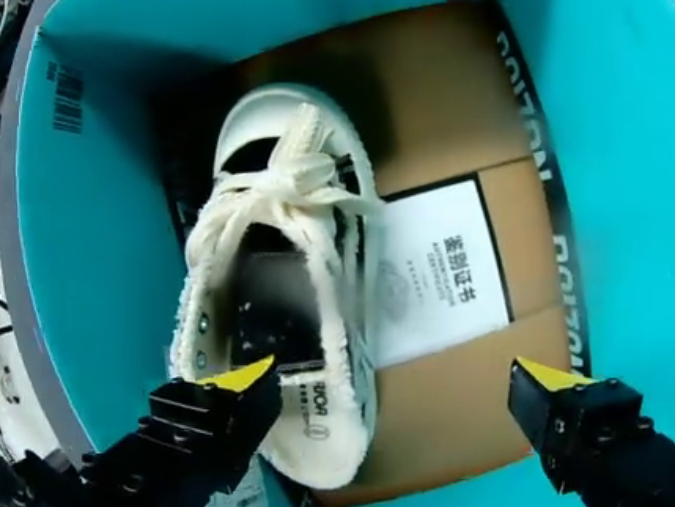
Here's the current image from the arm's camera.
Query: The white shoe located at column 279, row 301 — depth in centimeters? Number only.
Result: 16.3
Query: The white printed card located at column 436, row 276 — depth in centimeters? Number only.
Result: 22.0
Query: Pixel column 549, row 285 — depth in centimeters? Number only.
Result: 20.5
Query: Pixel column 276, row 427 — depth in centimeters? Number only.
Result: 20.5
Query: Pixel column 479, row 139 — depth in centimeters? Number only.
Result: 20.5
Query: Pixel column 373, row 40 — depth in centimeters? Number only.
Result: 20.8
